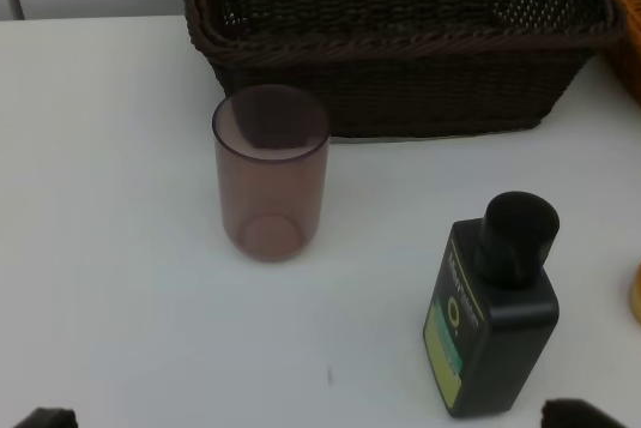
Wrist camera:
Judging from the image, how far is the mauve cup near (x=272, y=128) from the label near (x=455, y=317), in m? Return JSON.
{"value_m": 0.157}
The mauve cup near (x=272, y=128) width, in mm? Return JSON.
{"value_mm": 63}
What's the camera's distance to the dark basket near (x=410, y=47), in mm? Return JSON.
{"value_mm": 463}
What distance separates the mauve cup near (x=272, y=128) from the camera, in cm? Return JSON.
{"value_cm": 43.8}
